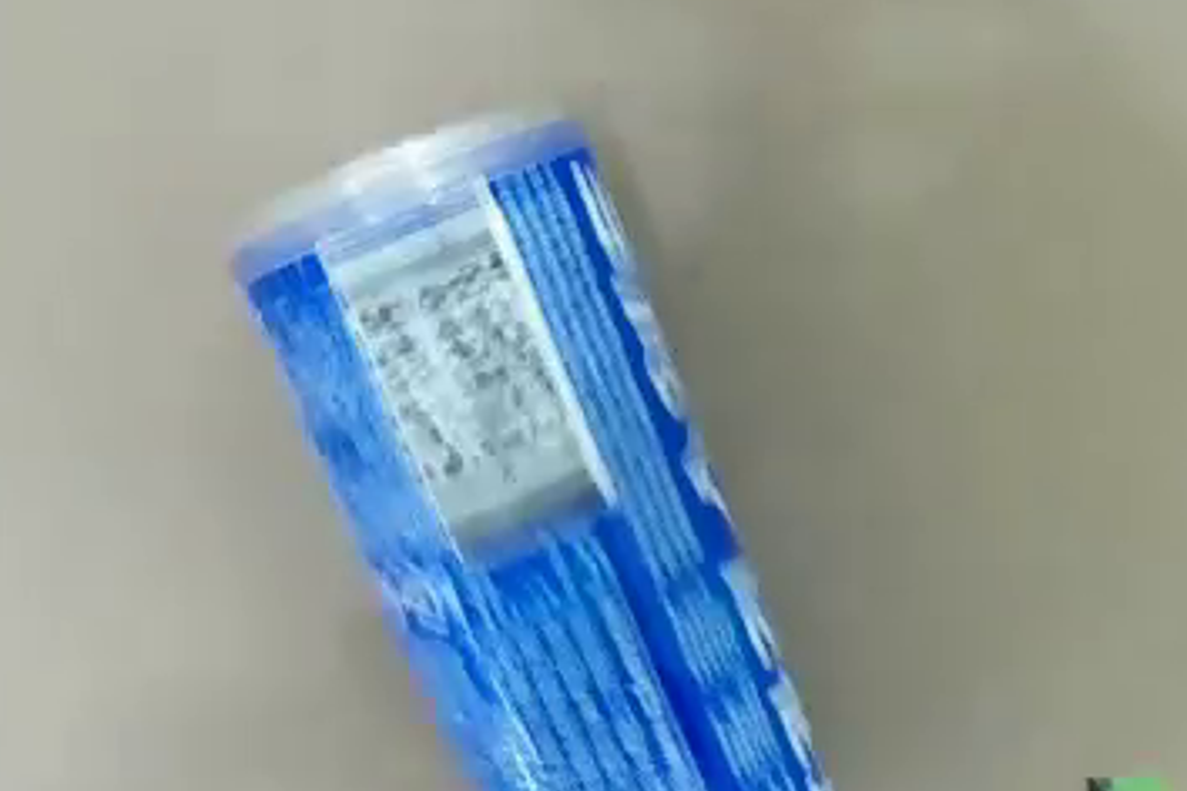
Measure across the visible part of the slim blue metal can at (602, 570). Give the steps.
Actual span ≈ 4.9 cm
Opposite edges: (409, 657), (724, 517)
Span in the image = √((724 − 409)² + (657 − 517)²) = 345 px
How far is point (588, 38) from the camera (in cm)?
18.4
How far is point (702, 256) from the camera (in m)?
0.194
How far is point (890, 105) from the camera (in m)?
0.189
